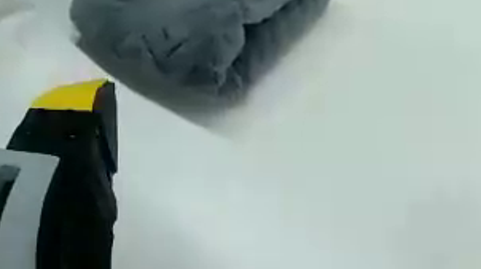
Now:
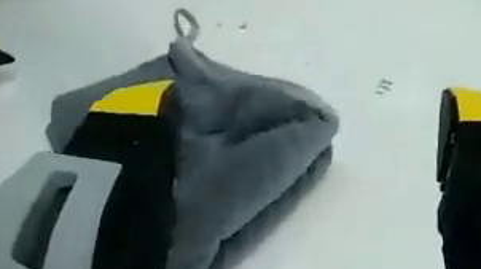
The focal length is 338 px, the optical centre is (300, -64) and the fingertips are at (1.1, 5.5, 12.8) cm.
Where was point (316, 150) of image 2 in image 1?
out of view
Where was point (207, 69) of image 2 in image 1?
out of view
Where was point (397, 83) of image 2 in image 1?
out of view
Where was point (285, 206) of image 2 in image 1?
[296, 29]
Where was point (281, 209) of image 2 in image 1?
[292, 31]
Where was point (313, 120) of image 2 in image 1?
out of view
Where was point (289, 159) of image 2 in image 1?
out of view
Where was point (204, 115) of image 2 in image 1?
out of view
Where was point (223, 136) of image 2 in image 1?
out of view
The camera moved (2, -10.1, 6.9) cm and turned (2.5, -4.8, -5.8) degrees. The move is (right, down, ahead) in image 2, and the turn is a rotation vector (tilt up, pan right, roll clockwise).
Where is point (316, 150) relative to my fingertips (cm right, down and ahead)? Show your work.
In image 1: out of view, so can't triangulate
Depth ~ 18.5 cm
Right of the camera ~ 1.0 cm
Down from the camera ~ 13.7 cm
Offset = (right, down, depth) - fingertips = (1.0, 13.7, 18.5) - (1.1, 5.5, 12.8) = (-0.1, 8.2, 5.7) cm
Between the fingers? no
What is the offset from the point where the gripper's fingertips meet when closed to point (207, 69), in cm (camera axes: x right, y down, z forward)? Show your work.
In image 1: out of view, so can't triangulate
Depth ~ 26.1 cm
Right of the camera ~ -7.7 cm
Down from the camera ~ 11.1 cm
Offset = (right, down, depth) - fingertips = (-7.7, 11.1, 26.1) - (1.1, 5.5, 12.8) = (-8.8, 5.6, 13.3) cm
Between the fingers? no
